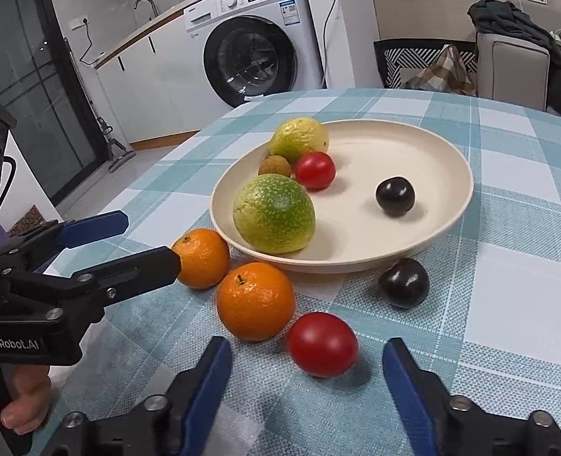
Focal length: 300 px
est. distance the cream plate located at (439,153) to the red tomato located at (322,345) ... 19.1 cm
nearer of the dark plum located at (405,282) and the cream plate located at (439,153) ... the dark plum
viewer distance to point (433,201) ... 19.8 cm
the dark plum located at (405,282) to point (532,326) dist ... 7.9 cm
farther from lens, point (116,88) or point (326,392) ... point (116,88)
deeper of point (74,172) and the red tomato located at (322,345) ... point (74,172)
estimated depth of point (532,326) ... 11.0 cm
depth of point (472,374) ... 10.6 cm
